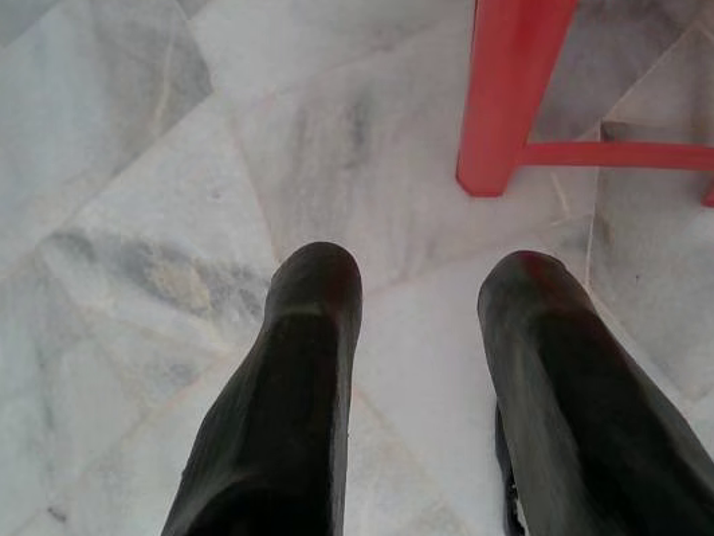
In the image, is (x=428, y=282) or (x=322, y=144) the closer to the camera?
(x=428, y=282)

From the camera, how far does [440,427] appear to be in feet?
2.12

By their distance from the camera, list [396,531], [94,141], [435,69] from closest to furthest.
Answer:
[396,531]
[435,69]
[94,141]

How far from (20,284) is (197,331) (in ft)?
1.01

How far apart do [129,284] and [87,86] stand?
1.087 ft

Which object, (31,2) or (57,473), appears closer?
(57,473)

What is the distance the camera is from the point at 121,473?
2.444 feet

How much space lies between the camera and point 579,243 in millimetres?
639

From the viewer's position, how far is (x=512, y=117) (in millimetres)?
471

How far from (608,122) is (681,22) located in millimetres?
157

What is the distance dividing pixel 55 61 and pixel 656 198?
0.91m

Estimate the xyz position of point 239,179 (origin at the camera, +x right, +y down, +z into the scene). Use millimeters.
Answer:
(-162, -123, 762)

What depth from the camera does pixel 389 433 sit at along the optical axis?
661 millimetres

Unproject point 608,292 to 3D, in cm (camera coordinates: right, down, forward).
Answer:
(29.5, 2.8, 62.5)

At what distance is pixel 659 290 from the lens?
0.61 metres

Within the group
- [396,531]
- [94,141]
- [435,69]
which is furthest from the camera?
[94,141]

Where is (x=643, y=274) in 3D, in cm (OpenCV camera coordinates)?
(33.4, 0.8, 61.9)

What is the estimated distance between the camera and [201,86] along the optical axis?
2.637 feet

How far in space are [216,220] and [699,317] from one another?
0.62 m

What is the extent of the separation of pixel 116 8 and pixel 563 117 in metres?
0.71

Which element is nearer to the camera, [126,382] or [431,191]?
[431,191]

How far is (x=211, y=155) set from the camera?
781 millimetres

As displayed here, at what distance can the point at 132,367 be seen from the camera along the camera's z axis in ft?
2.50
